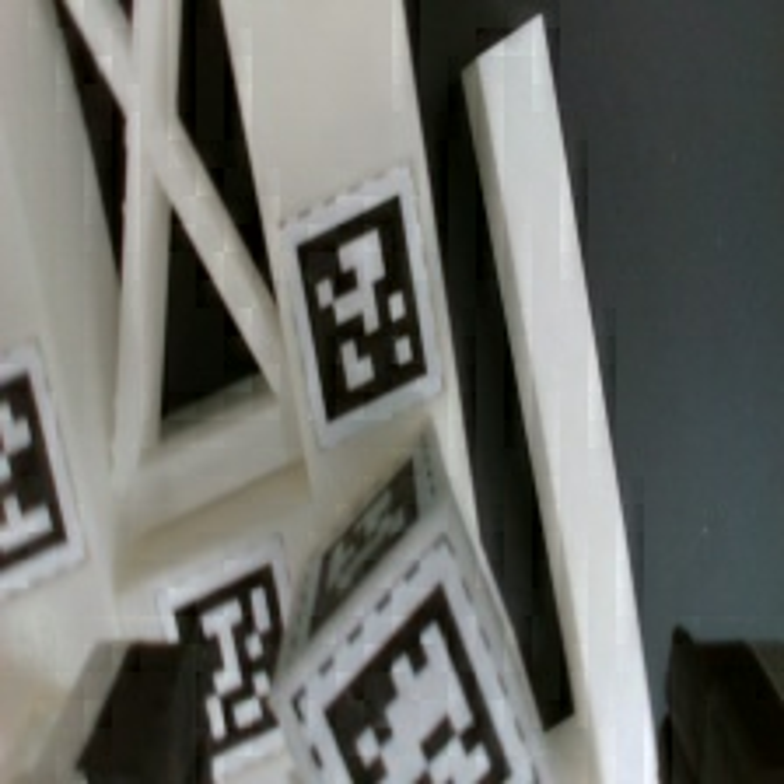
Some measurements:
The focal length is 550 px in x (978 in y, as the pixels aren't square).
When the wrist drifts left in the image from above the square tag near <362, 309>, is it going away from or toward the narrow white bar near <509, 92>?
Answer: Away from.
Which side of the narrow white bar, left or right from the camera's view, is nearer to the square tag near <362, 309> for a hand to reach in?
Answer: Left.
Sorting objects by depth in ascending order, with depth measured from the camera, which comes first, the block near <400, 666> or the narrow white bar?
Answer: The block.
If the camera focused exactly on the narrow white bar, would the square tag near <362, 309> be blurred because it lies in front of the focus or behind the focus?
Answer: In front of the focus.
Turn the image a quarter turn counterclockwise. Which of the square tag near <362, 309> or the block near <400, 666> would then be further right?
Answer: The block.
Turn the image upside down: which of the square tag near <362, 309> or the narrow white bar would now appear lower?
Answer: The narrow white bar.
